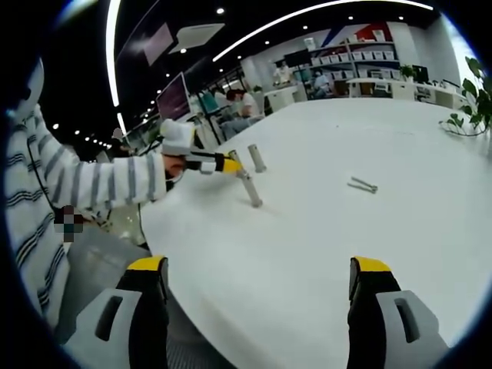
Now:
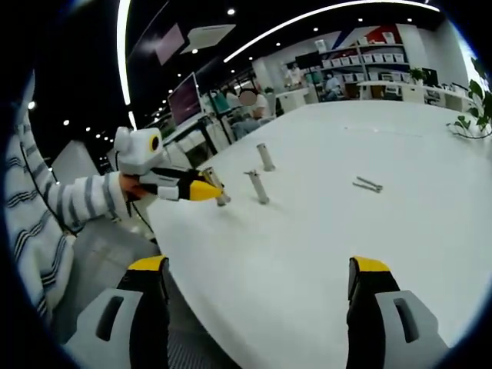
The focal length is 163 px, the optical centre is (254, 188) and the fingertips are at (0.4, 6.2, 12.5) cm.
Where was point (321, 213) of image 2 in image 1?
[316, 215]
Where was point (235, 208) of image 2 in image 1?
[227, 211]
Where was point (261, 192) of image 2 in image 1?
[254, 195]
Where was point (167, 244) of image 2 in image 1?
[159, 247]
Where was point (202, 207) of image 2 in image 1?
[194, 210]
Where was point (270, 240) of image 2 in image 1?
[266, 244]
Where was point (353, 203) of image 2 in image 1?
[348, 205]
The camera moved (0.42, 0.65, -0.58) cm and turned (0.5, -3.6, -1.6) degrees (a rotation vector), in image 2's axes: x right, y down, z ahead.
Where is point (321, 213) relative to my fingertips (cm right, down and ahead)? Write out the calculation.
Match in image 1: (316, 215)
Lens distortion: small
Without the rotation = (316, 215) rotated by (-0.5, 3.6, 1.6) degrees = (327, 219)
Disparity in x = 327 − 321 = 6 px, too small to triangulate
Depth ≈ 21.6 cm
Right of the camera ≈ 9.6 cm
Down from the camera ≈ 3.6 cm
From the fingertips = (right, down, depth) − fingertips = (9.6, 3.6, 21.6) − (0.4, 6.2, 12.5) = (9.2, -2.6, 9.1) cm
Between the fingers? no
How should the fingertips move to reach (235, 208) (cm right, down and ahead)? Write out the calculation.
Match in image 1: (227, 211)
Lens distortion: small
Without the rotation = (227, 211) rotated by (-0.5, 3.6, 1.6) degrees = (237, 212)
Disparity in y = 212 − 208 = 4 px, too small to triangulate
Depth ≈ 30.4 cm
Right of the camera ≈ -3.5 cm
Down from the camera ≈ 3.9 cm
From the fingertips = (right, down, depth) − fingertips = (-3.5, 3.9, 30.4) − (0.4, 6.2, 12.5) = (-3.9, -2.3, 17.9) cm
Between the fingers? no
